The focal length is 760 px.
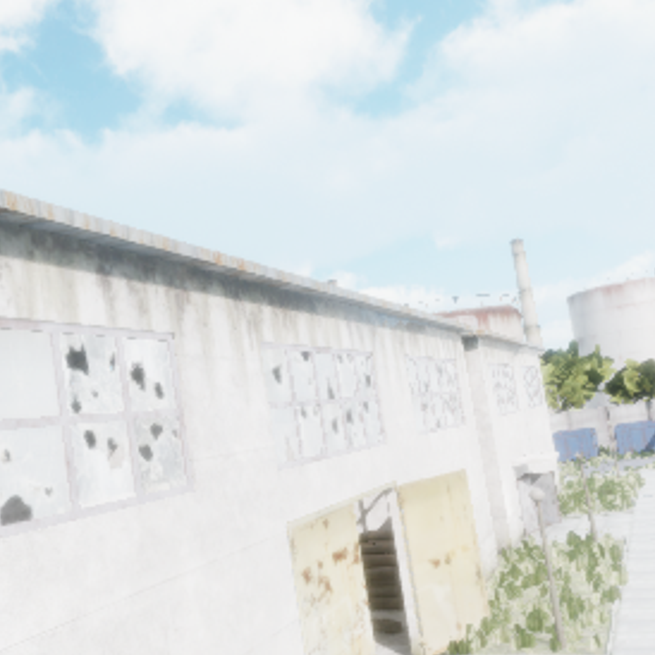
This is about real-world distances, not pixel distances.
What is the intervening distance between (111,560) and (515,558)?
20604 mm

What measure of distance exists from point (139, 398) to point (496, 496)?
1441 centimetres

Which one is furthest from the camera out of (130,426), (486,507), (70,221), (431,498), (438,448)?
(486,507)

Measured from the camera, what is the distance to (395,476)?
1723 centimetres

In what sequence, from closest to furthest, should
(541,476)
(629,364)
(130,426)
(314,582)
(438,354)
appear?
(130,426), (314,582), (438,354), (541,476), (629,364)

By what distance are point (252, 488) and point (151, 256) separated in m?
3.73

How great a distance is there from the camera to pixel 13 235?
25.0 feet

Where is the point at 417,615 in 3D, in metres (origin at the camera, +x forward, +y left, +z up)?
(16.71, -1.94, -6.42)

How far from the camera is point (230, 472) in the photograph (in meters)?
10.7

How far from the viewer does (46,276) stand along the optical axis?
7966 millimetres

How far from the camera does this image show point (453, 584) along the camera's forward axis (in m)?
17.7

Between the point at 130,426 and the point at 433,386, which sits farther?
the point at 433,386

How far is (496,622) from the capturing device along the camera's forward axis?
18.4 m

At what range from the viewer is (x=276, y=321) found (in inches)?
512

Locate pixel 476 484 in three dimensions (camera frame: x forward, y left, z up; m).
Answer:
(24.41, -4.67, -5.07)

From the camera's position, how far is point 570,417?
66457 mm

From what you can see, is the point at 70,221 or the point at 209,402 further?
the point at 209,402

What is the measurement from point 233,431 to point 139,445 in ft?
69.0

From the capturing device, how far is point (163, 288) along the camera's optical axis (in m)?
10.0

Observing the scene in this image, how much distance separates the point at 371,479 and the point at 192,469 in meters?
6.66

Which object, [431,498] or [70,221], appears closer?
[70,221]

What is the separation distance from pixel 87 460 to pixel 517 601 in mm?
18907

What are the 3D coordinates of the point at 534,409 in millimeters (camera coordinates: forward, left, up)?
(38636, -10144, -4265)
